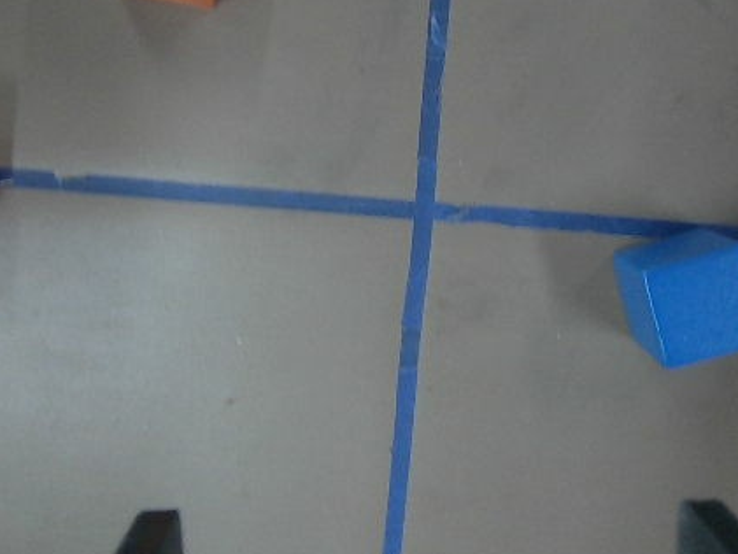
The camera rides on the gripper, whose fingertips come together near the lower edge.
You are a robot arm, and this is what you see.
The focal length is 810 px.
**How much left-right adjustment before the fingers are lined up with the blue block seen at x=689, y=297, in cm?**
It's 13.5 cm to the right.

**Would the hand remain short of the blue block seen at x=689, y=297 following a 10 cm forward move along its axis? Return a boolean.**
True

